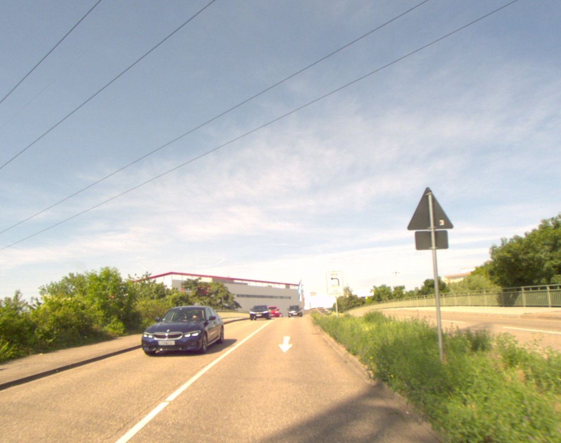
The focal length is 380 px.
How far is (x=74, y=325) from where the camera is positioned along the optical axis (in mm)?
13428

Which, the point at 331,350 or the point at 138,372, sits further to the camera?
the point at 331,350

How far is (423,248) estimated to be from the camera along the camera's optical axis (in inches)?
256

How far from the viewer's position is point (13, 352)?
1042 cm

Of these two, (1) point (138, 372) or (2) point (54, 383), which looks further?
(1) point (138, 372)

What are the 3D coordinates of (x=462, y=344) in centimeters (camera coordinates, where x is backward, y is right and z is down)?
(-629, 311, 213)

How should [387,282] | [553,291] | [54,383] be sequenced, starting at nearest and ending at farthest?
[54,383]
[553,291]
[387,282]

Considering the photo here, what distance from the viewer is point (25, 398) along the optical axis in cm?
621

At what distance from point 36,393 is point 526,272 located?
82.0ft

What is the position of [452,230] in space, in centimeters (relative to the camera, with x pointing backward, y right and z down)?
(-662, 289, 20)

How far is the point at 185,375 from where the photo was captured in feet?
26.3

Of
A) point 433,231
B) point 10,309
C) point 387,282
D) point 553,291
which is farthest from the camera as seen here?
point 387,282

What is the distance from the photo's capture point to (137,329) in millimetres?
19180

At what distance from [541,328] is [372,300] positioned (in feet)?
215

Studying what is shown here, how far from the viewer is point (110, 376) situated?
26.2 feet

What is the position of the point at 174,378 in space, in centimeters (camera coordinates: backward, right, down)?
(-771, -236, 343)

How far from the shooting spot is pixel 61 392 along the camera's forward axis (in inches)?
259

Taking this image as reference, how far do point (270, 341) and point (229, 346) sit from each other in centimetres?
157

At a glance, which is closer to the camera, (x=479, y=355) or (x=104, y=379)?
(x=479, y=355)

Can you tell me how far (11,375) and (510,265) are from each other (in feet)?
81.1

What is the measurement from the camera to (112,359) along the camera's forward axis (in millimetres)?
10489

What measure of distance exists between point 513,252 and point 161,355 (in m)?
20.2

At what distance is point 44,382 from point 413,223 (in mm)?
8188
